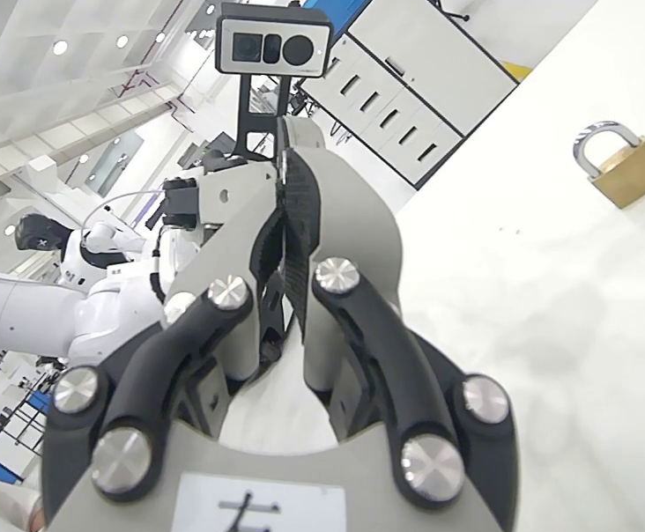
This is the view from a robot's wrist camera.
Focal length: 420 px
Operator: Of the spot at <509, 56> and the spot at <63, 54>, which is a longer way from the camera?
Robot: The spot at <63, 54>
Operator: Checking: how far is the spot at <96, 84> from my camera right now? (Unit: m)
Robot: Approximately 5.28 m
Operator: So how far away from us is the spot at <495, 468> in this picture? (Unit: m)
Robot: Approximately 0.07 m
Operator: Using depth, how far is the spot at <96, 84> from the spot at <345, 109>? (Unit: m)
Robot: Approximately 4.93 m
Operator: From the spot at <529, 83>, how far is the spot at <447, 85>? (Unit: m)
Robot: Approximately 1.73 m
